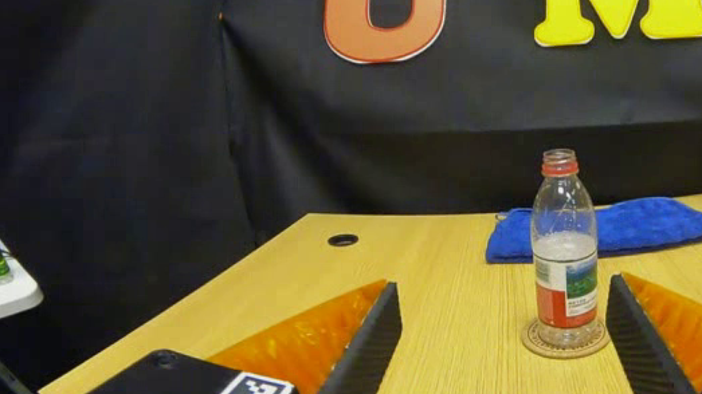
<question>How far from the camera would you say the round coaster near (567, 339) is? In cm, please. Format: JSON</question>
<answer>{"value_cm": 35.1}</answer>
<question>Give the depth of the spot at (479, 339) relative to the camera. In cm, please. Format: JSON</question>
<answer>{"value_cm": 41.4}</answer>
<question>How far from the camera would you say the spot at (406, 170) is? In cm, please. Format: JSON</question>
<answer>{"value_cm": 83.7}</answer>
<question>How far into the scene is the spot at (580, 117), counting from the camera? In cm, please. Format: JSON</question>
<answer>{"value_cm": 64.9}</answer>
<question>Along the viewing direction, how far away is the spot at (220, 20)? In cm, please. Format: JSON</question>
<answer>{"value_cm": 87.8}</answer>
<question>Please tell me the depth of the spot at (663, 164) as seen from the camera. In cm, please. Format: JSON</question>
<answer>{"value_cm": 62.1}</answer>
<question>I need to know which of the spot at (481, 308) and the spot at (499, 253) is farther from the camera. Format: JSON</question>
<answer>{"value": "spot at (499, 253)"}</answer>
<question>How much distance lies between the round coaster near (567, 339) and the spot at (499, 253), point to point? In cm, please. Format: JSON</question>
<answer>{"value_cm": 23.0}</answer>
